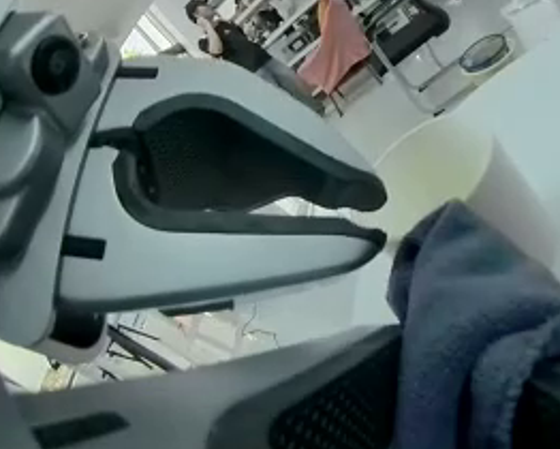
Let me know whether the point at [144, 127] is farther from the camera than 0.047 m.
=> yes
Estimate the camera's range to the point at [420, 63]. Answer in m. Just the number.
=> 2.20
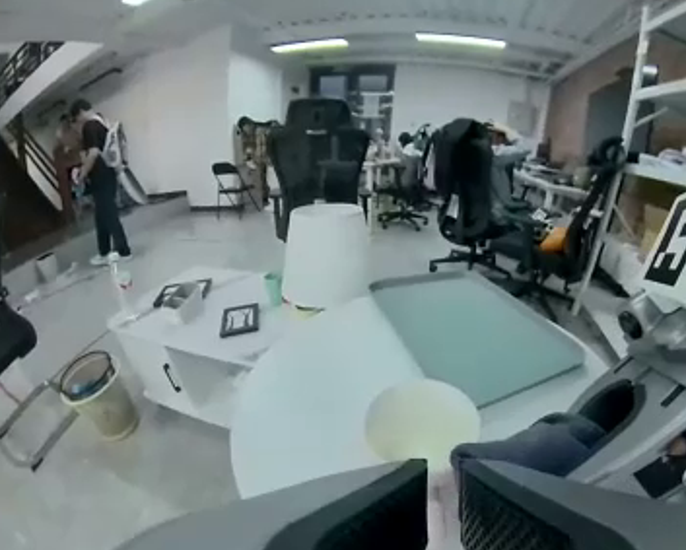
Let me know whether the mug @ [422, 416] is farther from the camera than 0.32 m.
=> no
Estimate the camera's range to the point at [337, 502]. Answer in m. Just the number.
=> 0.07
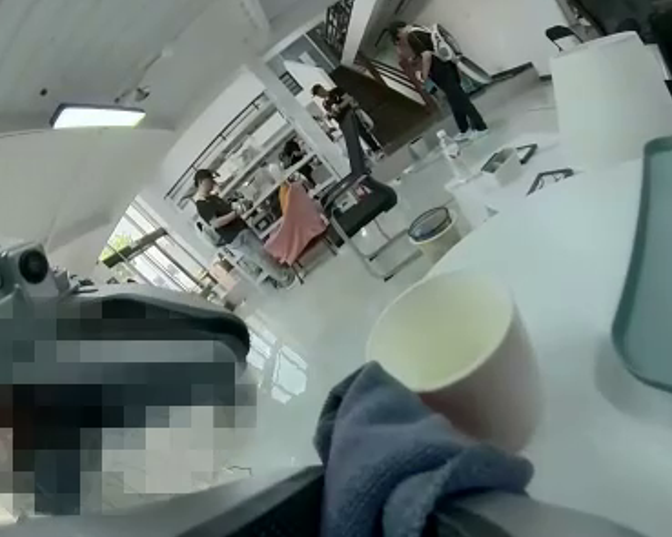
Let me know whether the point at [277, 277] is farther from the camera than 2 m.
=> yes
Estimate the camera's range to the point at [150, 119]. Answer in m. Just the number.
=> 3.14
